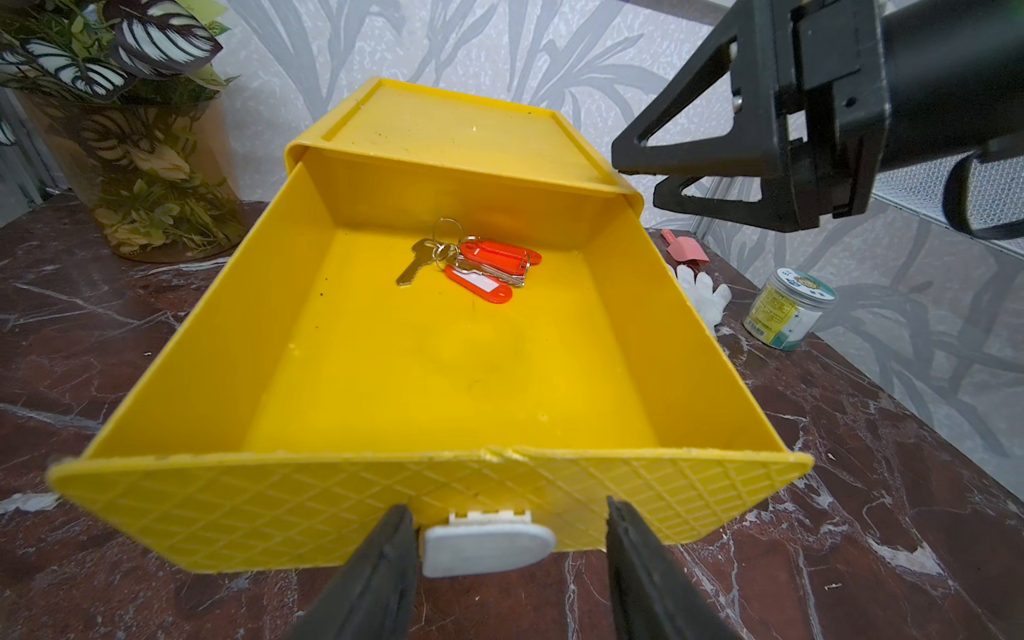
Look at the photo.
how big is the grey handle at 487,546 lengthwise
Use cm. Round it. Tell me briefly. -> I'd put the grey handle at 487,546 at 4 cm.
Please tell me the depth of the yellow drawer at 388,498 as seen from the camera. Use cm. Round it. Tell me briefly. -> Somewhere near 9 cm.
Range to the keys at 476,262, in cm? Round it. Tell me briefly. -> About 24 cm from the camera.
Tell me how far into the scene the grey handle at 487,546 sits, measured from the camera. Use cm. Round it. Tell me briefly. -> That's 10 cm.
